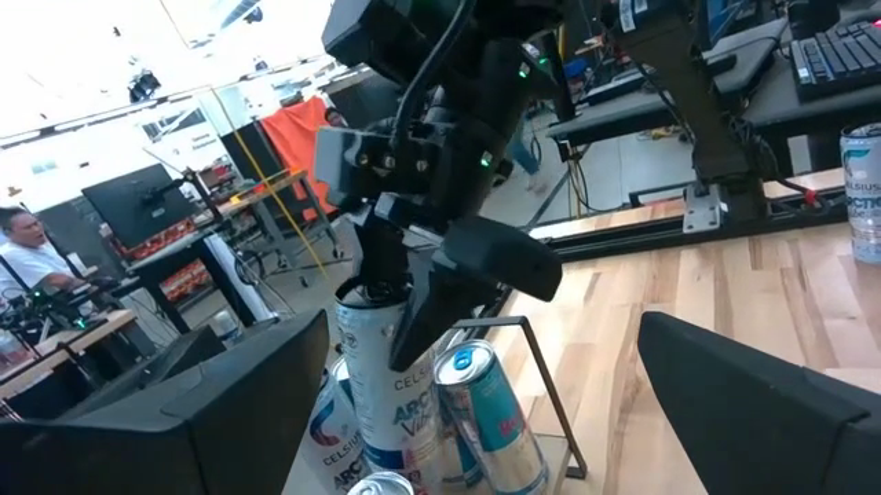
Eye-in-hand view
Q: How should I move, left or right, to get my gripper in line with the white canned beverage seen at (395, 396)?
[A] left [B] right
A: [A]
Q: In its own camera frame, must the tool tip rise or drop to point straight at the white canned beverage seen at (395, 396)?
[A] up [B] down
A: [B]
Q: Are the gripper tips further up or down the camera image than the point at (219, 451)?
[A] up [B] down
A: [A]
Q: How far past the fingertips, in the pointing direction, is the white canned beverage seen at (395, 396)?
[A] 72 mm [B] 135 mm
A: [B]
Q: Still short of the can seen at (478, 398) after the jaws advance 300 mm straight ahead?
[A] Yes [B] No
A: [B]
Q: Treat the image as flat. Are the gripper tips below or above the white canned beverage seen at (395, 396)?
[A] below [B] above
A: [B]
